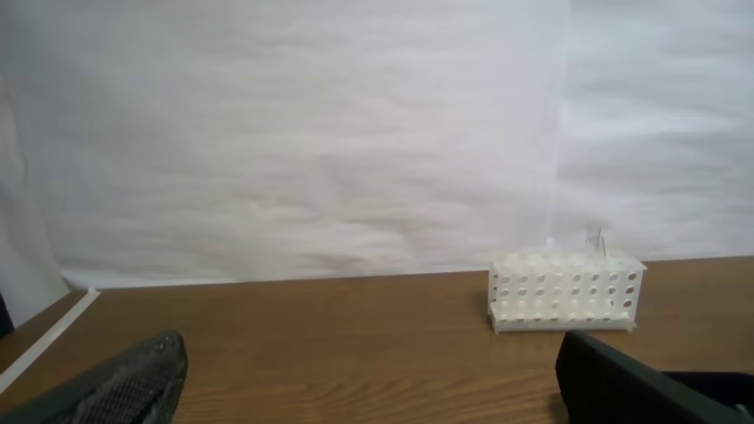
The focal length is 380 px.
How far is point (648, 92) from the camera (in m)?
0.59
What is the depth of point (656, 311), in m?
0.53
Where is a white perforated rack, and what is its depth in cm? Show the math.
Location: (559, 290)
Edges: (489, 287), (640, 285)
Apparent size = √((640 − 489)² + (287 − 285)²) = 151 px
Actual size ≈ 18.4 cm
Depth = focal length × actual size / apparent size = 380 × 18.4 / 151 = 46.3 cm
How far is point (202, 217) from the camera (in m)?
0.67
